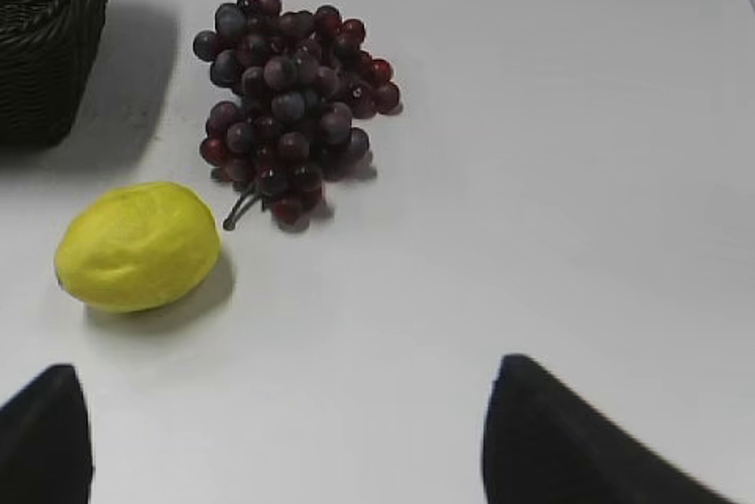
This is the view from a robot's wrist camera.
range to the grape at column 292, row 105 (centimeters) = 41.8
